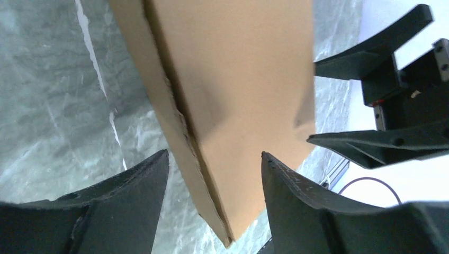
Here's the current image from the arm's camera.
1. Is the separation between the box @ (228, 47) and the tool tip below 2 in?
No.
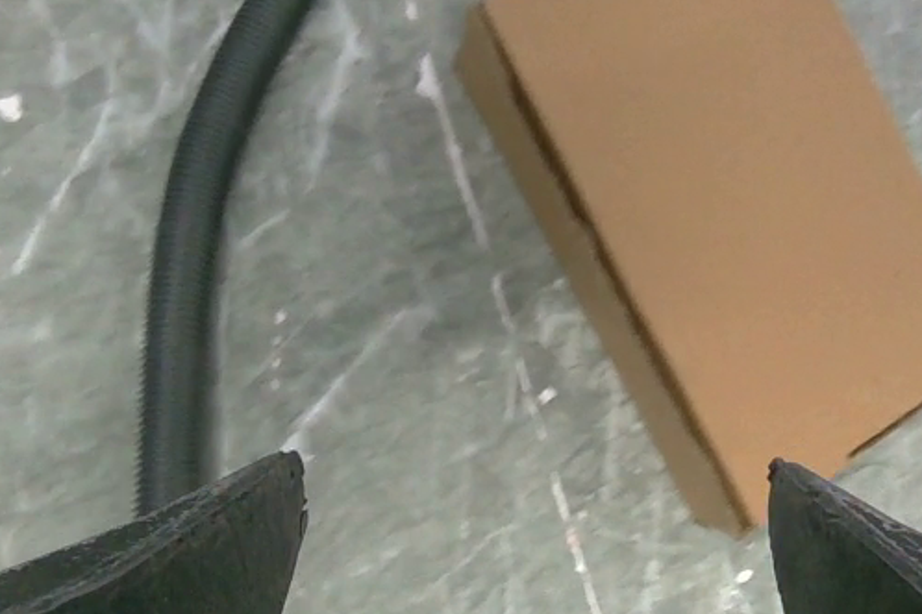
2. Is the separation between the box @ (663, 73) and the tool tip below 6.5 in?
No.
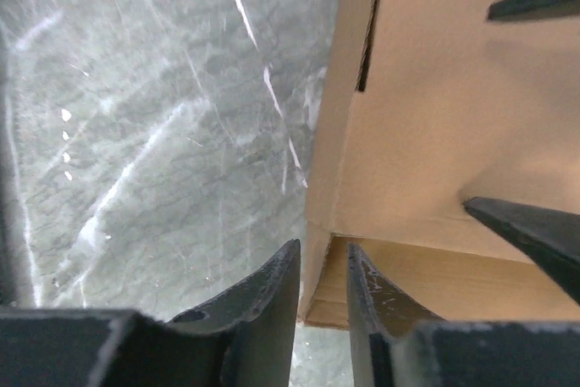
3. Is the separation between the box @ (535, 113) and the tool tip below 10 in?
Yes.
